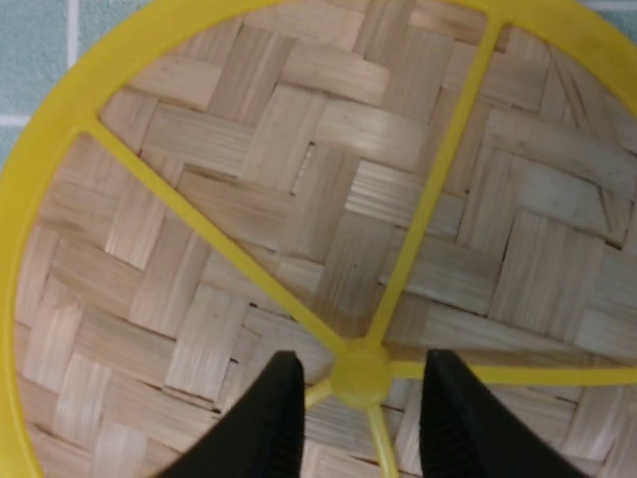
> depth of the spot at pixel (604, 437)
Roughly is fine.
~15 centimetres.
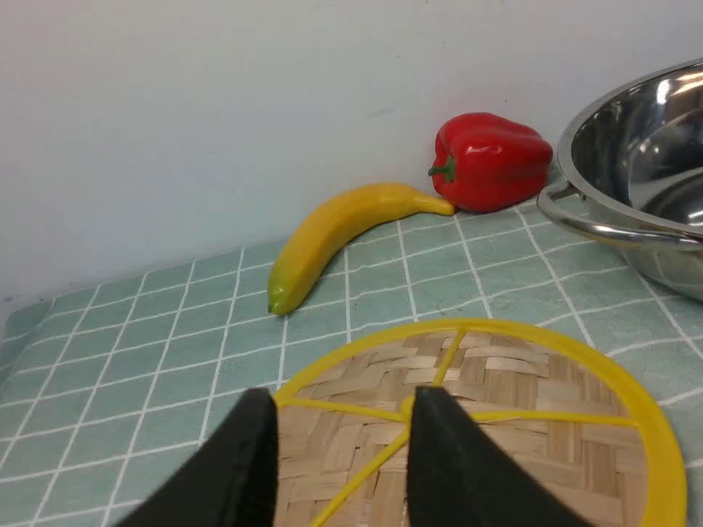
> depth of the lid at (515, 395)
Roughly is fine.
~32 centimetres.
